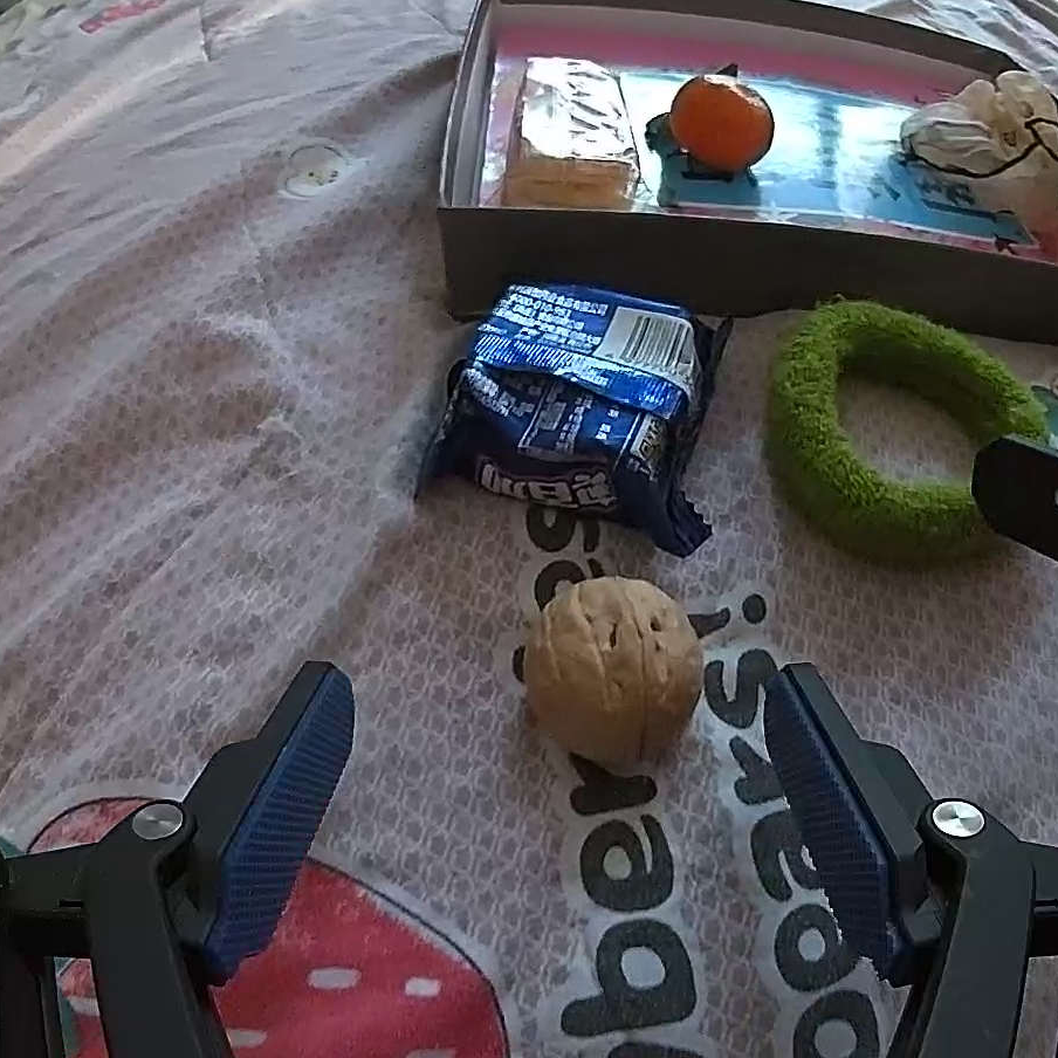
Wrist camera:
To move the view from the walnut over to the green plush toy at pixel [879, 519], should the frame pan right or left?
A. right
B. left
A
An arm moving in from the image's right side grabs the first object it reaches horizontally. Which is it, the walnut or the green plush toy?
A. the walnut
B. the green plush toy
B
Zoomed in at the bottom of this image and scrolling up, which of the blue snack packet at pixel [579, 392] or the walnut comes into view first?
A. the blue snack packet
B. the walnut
B
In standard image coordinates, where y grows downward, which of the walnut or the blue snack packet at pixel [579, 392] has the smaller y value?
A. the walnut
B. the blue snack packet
B
